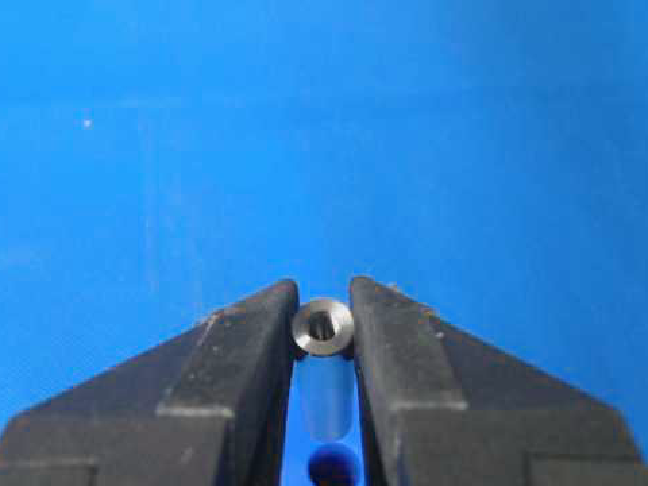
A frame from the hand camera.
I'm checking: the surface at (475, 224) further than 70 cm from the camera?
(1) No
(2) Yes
(1)
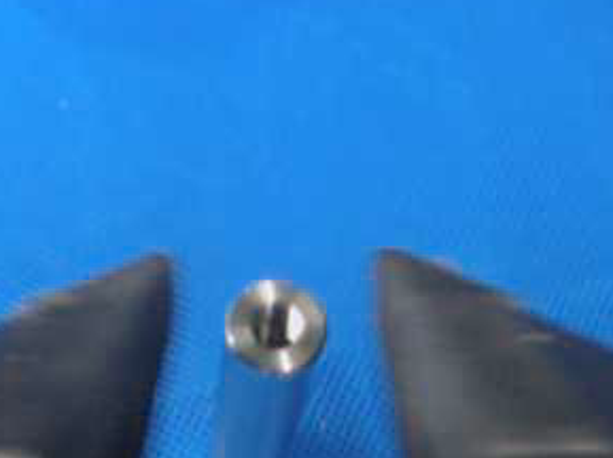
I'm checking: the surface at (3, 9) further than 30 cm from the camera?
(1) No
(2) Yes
(1)
